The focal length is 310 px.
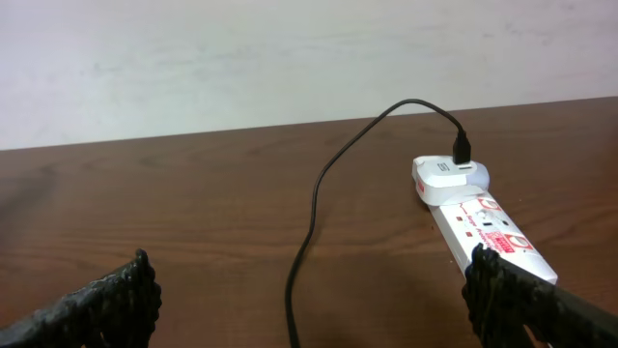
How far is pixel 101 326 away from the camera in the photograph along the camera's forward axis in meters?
0.072

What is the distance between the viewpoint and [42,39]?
538 millimetres

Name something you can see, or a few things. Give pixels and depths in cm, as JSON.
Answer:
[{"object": "charger", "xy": [314, 204], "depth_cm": 38.2}, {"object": "pale wall", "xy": [291, 58], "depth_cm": 55.3}, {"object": "socket", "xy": [492, 227], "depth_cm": 29.6}, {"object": "white plug", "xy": [449, 176], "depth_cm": 31.8}]

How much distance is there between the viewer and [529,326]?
70 millimetres

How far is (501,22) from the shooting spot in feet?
1.692

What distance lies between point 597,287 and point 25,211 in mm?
687

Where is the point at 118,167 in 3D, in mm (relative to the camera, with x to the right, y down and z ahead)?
(-326, -8, 540)

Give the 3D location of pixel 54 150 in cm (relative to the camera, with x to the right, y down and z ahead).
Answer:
(-51.7, -4.6, 63.7)

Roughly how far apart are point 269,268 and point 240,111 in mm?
367

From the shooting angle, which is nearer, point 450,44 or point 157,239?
point 157,239

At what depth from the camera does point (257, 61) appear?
55.3 centimetres

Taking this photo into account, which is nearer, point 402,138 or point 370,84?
point 402,138

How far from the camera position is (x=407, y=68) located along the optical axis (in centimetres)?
55.8

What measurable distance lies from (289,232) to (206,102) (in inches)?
13.88

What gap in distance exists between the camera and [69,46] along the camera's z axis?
543 millimetres

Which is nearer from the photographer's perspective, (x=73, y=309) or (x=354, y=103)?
(x=73, y=309)

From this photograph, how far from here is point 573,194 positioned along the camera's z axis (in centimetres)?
36.0

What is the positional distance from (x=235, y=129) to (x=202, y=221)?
27.4cm
